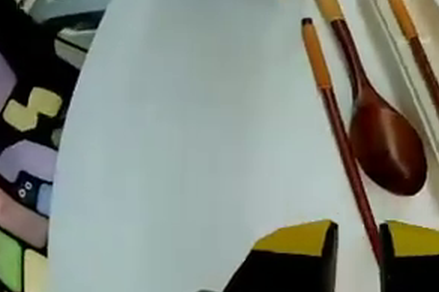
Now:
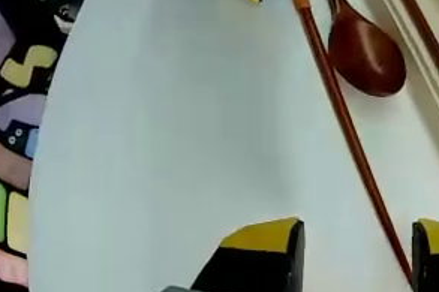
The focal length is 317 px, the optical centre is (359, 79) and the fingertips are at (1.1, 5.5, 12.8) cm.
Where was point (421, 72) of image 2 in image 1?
out of view
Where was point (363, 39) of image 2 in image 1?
[386, 130]
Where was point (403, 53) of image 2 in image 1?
[424, 143]
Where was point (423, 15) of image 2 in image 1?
out of view
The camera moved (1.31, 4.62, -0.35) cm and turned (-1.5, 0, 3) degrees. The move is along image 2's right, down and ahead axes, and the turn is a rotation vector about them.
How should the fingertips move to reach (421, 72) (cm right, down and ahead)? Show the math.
Same point in image 1: out of view, so can't triangulate
Estimated depth ~ 16.4 cm
Right of the camera = (x - centre x) * depth / focal length = (421 - 359) * 16.4 / 317 = 3.2 cm
Down from the camera = (y - centre y) * depth / focal length = (72 - 79) * 16.4 / 317 = -0.4 cm
From the fingertips = (right, down, depth) - fingertips = (3.2, -0.4, 16.4) - (1.1, 5.5, 12.8) = (2.1, -5.9, 3.6) cm
Between the fingers? no
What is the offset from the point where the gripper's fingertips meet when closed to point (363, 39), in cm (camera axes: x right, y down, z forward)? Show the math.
Same point in image 1: (386, 130)
Lens distortion: small
Corrected for the turn = (386, 130) rotated by (1.5, 0, -3) degrees = (388, 120)
Parallax in y = 120 - 39 = 81 px
Pixels from centre = 120 - 79 = 41 px
Depth = (focal length * move down - pixels from centre * move ahead) / parallax = (317 * 4.62 - 41 * (-0.35)) / 81 = (1464.54 - (-14.35)) / 81 = 1478.89 / 81 = 18.3 cm
Right of the camera = (x - centre x) * depth / focal length = (363 - 359) * 18.3 / 317 = 0.2 cm
Down from the camera = (y - centre y) * depth / focal length = (39 - 79) * 18.3 / 317 = -2.3 cm
From the fingertips = (right, down, depth) - fingertips = (0.2, -2.3, 18.3) - (1.1, 5.5, 12.8) = (-0.9, -7.8, 5.5) cm
Between the fingers? no
